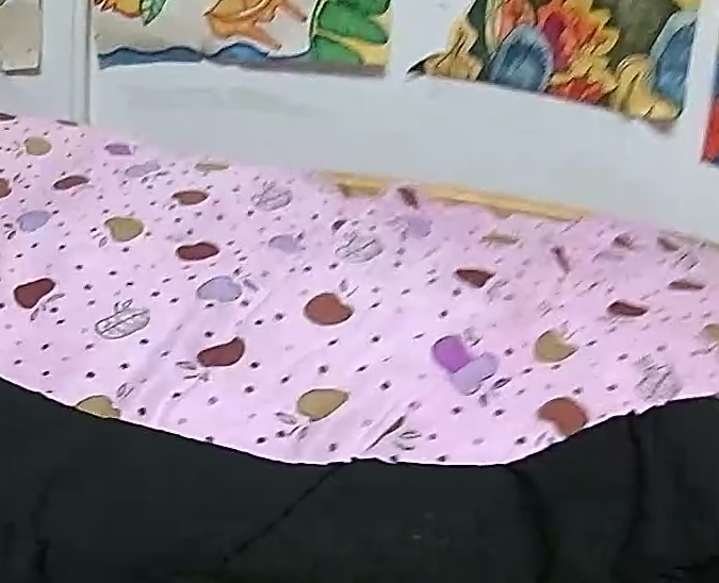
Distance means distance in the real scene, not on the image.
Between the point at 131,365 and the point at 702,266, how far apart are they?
30.0 cm

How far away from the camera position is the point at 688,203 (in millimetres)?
526

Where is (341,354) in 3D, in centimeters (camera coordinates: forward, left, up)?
(23.6, 0.6, -2.3)

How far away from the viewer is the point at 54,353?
0.754ft

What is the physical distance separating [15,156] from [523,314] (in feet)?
0.966

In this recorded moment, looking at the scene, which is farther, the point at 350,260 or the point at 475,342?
the point at 350,260

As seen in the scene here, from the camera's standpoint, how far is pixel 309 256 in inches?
11.36

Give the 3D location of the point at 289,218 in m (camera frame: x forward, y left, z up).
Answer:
(0.325, 0.034, 0.037)

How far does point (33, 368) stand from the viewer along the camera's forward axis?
0.223 m

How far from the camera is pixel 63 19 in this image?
0.525m

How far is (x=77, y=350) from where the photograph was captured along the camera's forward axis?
9.14 inches

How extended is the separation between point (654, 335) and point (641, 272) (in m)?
0.078

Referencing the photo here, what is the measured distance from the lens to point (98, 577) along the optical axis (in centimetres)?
11.3

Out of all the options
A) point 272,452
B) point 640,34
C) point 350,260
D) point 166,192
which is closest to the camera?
point 272,452

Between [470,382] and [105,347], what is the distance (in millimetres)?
135

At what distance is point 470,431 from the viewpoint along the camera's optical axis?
208mm

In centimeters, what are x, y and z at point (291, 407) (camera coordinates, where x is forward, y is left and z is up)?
(21.8, 2.3, -3.9)

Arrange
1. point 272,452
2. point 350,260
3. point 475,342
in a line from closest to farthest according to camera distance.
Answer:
point 272,452 → point 475,342 → point 350,260

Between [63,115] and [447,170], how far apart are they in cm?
34.8

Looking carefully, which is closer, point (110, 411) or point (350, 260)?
point (110, 411)

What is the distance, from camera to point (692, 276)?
1.040 ft

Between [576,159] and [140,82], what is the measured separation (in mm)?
376

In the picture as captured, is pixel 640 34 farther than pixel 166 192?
Yes
